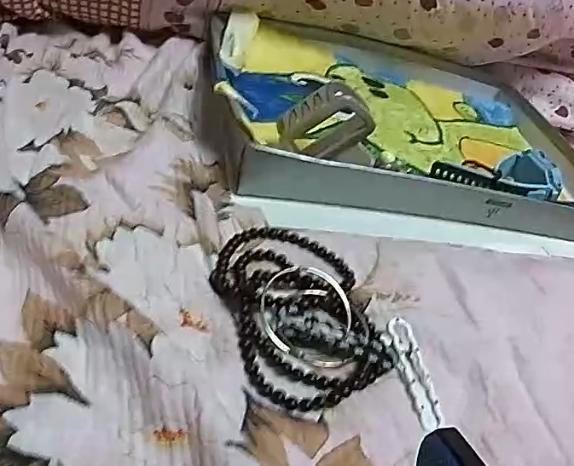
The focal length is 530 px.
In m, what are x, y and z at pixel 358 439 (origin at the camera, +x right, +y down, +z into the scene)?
(0.031, 0.081, 0.196)

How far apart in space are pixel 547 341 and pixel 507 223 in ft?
0.359

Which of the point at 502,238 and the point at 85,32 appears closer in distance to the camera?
the point at 502,238

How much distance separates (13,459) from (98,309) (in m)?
0.067

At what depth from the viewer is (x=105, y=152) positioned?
302 millimetres

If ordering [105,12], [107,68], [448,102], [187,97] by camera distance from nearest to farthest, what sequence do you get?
[187,97] → [107,68] → [105,12] → [448,102]

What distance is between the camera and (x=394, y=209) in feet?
1.108

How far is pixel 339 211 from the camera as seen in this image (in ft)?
1.064

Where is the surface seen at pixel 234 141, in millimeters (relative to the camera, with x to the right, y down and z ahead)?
(-31, -55, 310)

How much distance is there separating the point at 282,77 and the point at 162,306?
0.299 metres

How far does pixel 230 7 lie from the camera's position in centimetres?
44.9

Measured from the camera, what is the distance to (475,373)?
0.242 m

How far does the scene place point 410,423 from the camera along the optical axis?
0.209 metres

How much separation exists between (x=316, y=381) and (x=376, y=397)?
28 mm

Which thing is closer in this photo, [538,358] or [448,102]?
[538,358]

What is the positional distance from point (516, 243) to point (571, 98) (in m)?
0.334

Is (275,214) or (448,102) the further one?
(448,102)

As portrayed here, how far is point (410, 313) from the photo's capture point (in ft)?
0.857

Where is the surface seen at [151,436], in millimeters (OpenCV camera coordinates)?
(-46, 72, 170)

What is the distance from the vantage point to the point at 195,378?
192 mm

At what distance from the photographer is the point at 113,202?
0.261 metres

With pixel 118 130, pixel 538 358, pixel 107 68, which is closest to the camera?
pixel 538 358

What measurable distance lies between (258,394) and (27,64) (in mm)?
340
